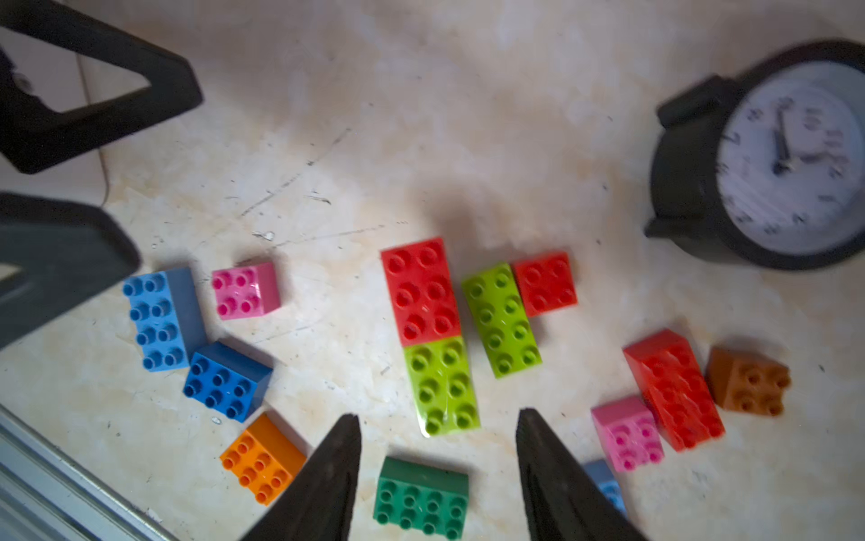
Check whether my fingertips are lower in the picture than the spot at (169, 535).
No.
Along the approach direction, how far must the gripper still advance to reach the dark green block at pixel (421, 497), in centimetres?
5.8 cm.
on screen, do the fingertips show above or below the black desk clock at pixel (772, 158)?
Below.
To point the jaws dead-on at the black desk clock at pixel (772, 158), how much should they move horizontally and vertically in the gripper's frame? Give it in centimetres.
Right by 18.0 cm / up by 6.3 cm.
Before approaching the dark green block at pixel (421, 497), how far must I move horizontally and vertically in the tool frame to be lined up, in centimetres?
Left by 1.0 cm / down by 13.7 cm.
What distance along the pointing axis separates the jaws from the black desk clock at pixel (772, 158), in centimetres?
10.8 cm.
